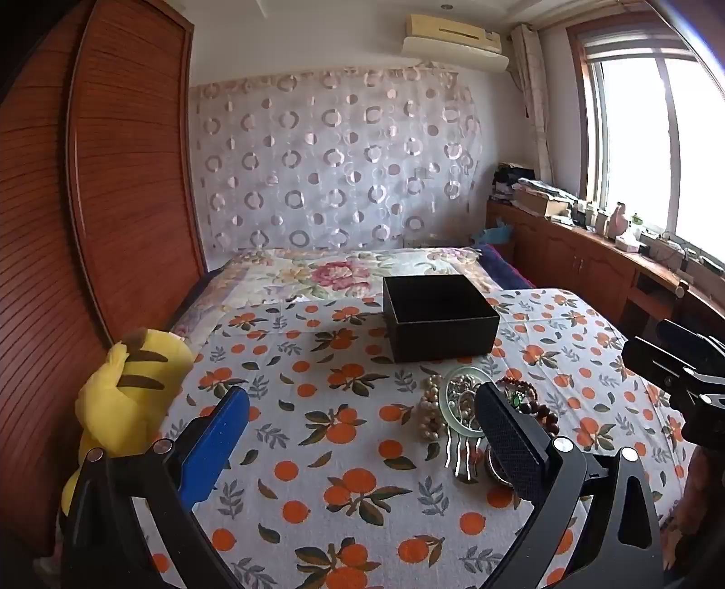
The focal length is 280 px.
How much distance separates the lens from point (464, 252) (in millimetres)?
1484

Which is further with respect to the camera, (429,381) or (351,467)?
(429,381)

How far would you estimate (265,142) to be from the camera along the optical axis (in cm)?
175.4

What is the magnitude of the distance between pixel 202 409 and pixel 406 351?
0.799ft

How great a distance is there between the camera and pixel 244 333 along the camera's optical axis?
1.280 ft

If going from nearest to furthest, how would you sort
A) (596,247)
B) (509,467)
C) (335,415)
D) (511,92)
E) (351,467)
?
(509,467) → (351,467) → (335,415) → (596,247) → (511,92)

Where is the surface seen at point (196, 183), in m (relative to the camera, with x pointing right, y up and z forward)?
(-1.339, 1.015, 1.810)

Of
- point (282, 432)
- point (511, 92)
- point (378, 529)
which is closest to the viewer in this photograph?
point (378, 529)

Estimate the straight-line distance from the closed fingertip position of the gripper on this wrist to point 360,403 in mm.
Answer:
156

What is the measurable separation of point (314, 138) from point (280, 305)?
1851 mm

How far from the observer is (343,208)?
6.843 feet

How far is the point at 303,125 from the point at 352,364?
80.68 inches

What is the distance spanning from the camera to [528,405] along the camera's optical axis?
22.8 centimetres

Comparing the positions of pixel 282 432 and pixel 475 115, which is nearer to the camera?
pixel 282 432

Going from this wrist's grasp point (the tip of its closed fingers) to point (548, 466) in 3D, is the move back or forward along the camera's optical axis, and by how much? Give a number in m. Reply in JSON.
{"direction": "back", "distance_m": 0.077}

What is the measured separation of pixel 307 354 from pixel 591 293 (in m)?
1.559

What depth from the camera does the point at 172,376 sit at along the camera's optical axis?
44.5 centimetres

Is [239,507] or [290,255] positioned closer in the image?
[239,507]

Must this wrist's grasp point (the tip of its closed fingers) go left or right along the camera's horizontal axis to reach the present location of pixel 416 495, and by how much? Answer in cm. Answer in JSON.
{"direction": "right", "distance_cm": 4.3}

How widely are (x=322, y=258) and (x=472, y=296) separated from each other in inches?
45.62

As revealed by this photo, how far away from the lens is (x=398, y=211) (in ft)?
7.000

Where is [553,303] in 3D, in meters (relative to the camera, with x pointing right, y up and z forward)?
(0.359, 0.008, 0.433)

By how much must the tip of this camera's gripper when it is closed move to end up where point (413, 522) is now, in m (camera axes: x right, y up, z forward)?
(0.039, -0.126, 0.031)

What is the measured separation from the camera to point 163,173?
0.827 meters

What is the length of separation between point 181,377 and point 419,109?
2251 millimetres

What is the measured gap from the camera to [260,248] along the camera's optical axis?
7.068 feet

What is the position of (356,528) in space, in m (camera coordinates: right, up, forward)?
(-0.004, -0.163, 0.159)
